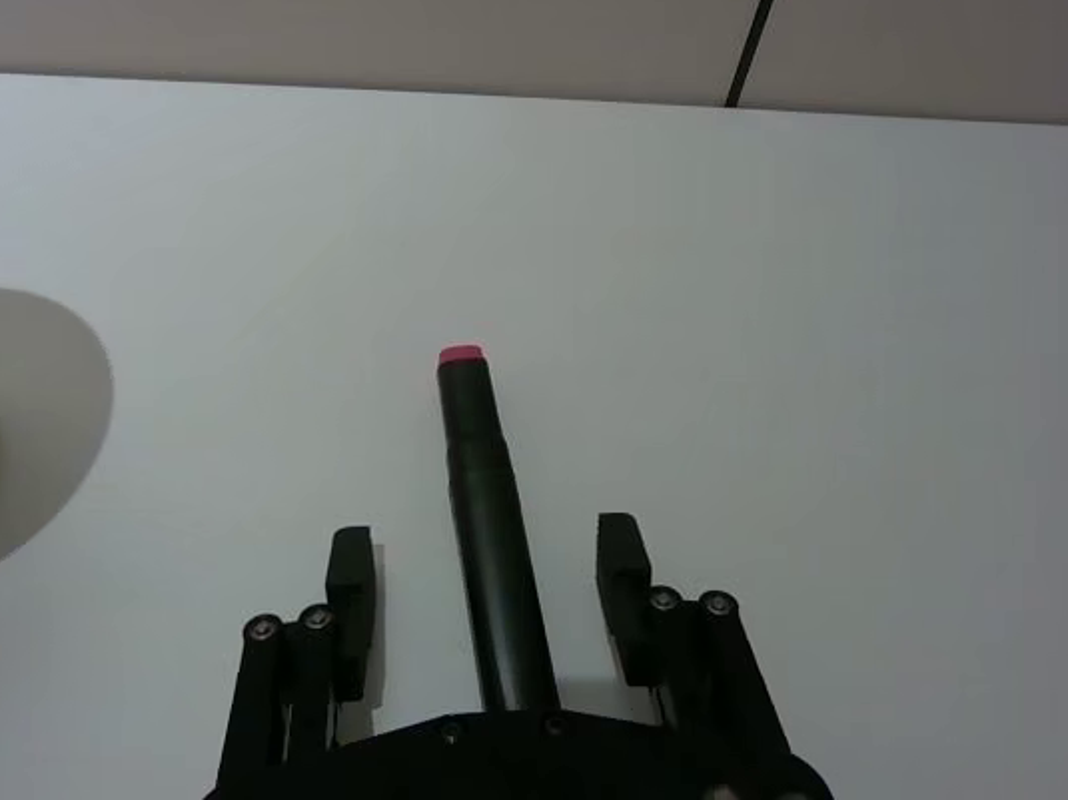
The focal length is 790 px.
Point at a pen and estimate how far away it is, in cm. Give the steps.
Location: (470, 429)
Opposite edges: (456, 536), (523, 524)
Apparent size = √((523 − 456)² + (536 − 524)²) = 68 px
Physical size ≈ 1.5 cm
Depth = focal length × physical size / apparent size = 790 × 1.5 / 68 = 17.4 cm
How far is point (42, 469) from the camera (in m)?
0.203
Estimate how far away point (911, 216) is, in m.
0.268
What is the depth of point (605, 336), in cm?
23.6
